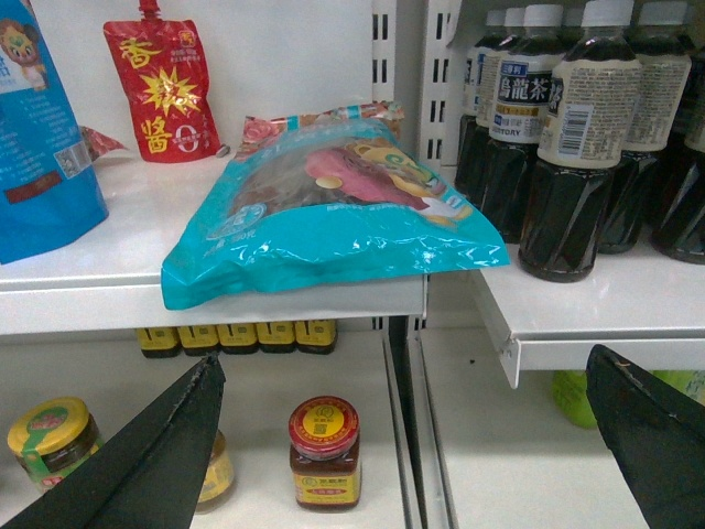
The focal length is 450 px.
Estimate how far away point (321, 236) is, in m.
0.264
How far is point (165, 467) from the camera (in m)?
0.074
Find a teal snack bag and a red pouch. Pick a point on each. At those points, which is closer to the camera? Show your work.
Teal snack bag: at (52, 203), depth ≈ 32.4 cm
Red pouch: at (158, 54), depth ≈ 48.5 cm
Depths: 32.4 < 48.5
Closer: teal snack bag
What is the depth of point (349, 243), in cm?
26.0
